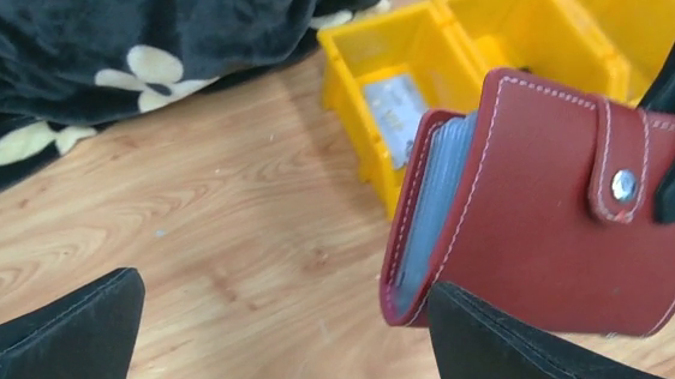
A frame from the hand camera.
> To get my fingers lined up with the card holder at pixel (525, 224), which way and how far do I move sideways (m)?
0.070 m right
> How far in the gripper's pointing direction does the card holder at pixel (525, 224) lie beyond the fingertips (m)?
0.013 m
